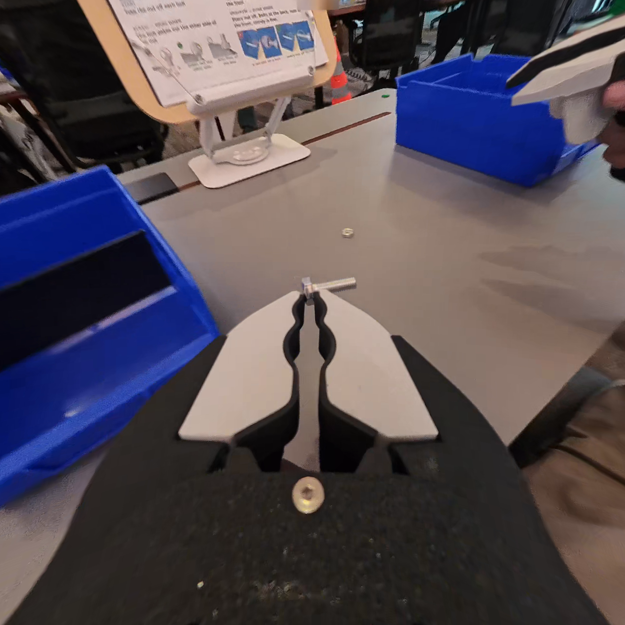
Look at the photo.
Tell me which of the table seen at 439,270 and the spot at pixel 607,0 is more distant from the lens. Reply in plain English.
The spot at pixel 607,0 is the farther one.

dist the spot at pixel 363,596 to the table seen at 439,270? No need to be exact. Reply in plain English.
The distance is about 0.31 m.

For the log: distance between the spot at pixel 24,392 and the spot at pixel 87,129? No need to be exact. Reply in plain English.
My estimate is 1.73 m.

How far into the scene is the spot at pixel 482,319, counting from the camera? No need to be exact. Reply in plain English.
Looks like 0.26 m.

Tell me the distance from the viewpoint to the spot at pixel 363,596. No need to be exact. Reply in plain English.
0.04 m.

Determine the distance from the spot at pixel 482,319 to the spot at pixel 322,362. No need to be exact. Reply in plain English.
It comes to 0.16 m.

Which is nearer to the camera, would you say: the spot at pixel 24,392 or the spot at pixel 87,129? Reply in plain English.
the spot at pixel 24,392

